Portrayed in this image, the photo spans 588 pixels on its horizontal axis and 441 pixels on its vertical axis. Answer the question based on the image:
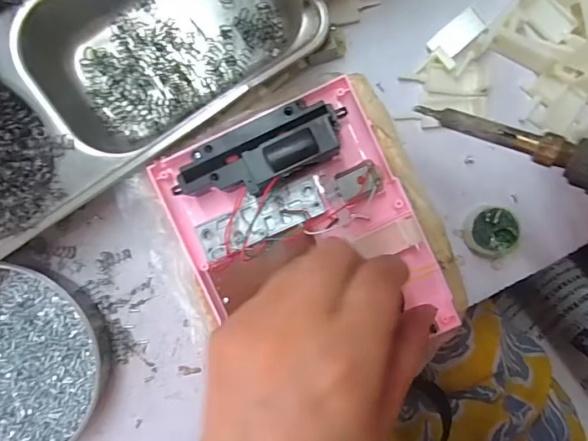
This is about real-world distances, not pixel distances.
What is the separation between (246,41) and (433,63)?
127 mm

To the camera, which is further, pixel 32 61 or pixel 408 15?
pixel 408 15

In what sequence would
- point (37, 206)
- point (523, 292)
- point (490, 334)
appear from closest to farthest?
point (37, 206), point (490, 334), point (523, 292)

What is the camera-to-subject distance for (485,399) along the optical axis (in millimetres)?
334

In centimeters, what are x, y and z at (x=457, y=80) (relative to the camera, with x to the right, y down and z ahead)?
(11.1, -9.5, 26.4)

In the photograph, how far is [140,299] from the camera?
0.286 metres

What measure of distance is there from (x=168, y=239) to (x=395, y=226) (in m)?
0.138

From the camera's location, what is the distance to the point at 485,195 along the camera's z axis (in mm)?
268

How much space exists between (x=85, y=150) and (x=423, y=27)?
233mm

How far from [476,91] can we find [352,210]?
0.122m

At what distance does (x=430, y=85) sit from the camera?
10.56 inches

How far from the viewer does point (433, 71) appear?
267 mm

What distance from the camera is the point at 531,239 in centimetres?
26.7

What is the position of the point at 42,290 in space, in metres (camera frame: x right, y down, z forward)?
(-0.163, 0.045, 0.271)

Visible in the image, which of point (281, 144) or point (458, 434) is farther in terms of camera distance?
point (458, 434)

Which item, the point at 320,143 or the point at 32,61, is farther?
the point at 32,61

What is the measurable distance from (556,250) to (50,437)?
0.362 metres

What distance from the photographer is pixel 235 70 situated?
272mm

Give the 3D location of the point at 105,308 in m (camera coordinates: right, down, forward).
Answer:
(-0.130, 0.061, 0.286)

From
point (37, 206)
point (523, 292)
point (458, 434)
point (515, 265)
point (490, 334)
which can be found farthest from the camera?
point (523, 292)

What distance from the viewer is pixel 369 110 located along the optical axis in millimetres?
234

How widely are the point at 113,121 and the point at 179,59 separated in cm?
6.0

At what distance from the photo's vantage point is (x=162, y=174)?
0.245 metres
